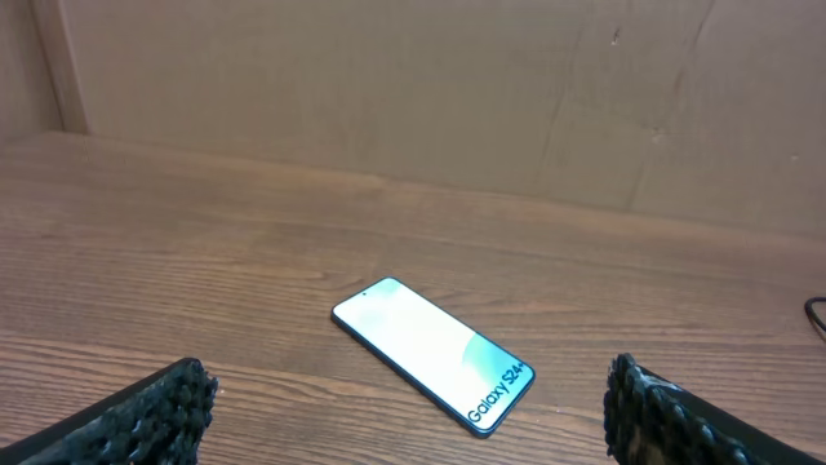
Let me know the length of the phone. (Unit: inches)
It comes to about 6.2 inches.
